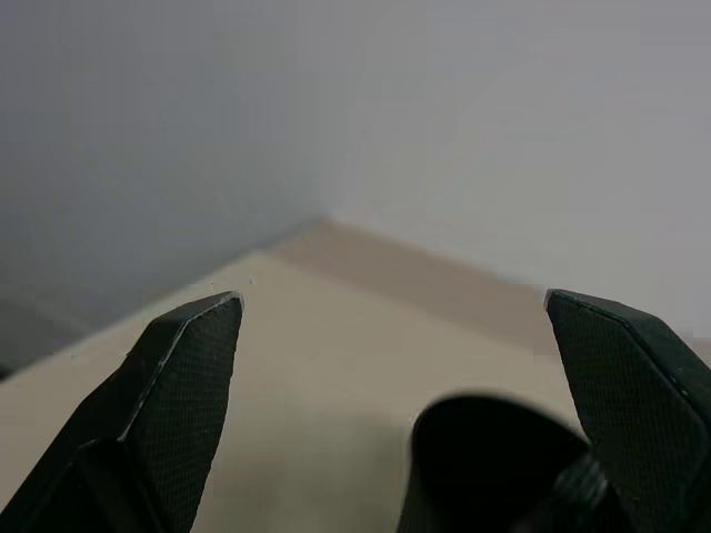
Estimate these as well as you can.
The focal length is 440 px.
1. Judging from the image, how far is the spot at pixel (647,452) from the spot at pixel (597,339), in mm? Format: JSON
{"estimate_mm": 20}
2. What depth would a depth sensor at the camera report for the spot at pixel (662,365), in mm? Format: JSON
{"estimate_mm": 64}
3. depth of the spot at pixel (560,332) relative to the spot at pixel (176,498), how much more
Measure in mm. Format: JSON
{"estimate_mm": 30}
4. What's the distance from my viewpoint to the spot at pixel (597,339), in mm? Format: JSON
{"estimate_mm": 80}
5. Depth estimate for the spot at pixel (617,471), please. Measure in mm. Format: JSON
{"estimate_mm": 74}
